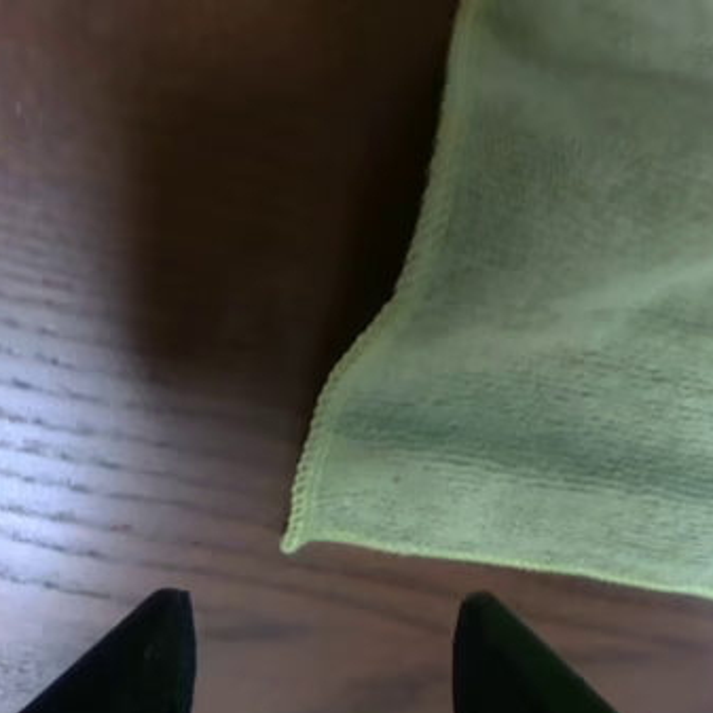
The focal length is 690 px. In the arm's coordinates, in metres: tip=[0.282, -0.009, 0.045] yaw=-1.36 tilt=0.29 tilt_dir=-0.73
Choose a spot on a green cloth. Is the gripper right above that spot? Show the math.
Green cloth: at (659, 392)
Going straight down, the gripper lands at: (249, 461)
Offset right in the picture ≈ 0.102 m
Offset up in the picture ≈ 0.011 m
Picture right, in the arm's axes = (cos(yaw), sin(yaw)) = (cos(-1.36), sin(-1.36)) = (0.209, -0.978)
Picture up, in the arm's axes = (-sin(yaw), cos(yaw)) = (0.978, 0.209)
Move = offset right · picture right + offset up · picture up = 0.102 · (0.209, -0.978) + 0.011 · (0.978, 0.209) = (0.032, -0.097) m
Goal = tip + move = (0.282, -0.009) + (0.032, -0.097) = (0.314, -0.106) m
Length of the move = √(0.032² + (-0.097)²) = 0.102 m
Lined up (within 0.02 m)? 0.102 ≥ 0.02, so no
